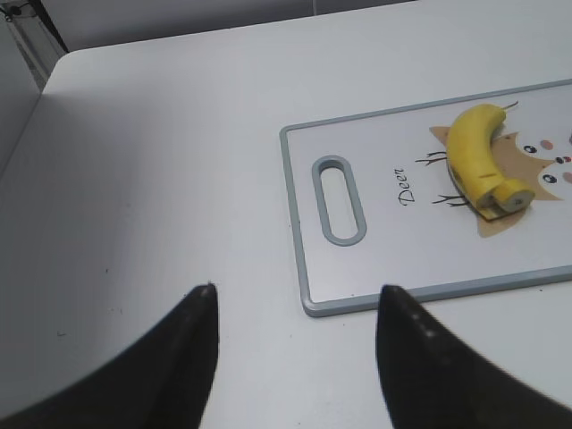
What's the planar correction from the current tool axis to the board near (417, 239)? 11cm right, 9cm down
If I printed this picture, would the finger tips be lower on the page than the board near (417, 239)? yes
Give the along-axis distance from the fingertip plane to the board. 24cm
